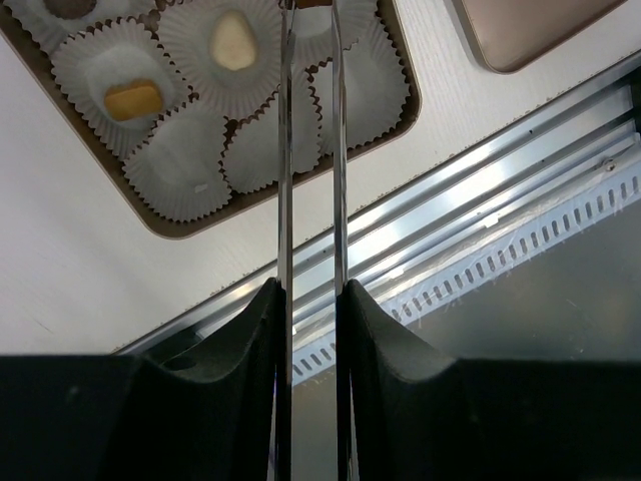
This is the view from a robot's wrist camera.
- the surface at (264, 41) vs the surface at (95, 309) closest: the surface at (264, 41)
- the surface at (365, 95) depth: 10.4 inches
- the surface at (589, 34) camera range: 11.2 inches
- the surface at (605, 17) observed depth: 11.0 inches
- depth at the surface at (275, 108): 9.6 inches
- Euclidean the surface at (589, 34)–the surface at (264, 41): 9.3 inches
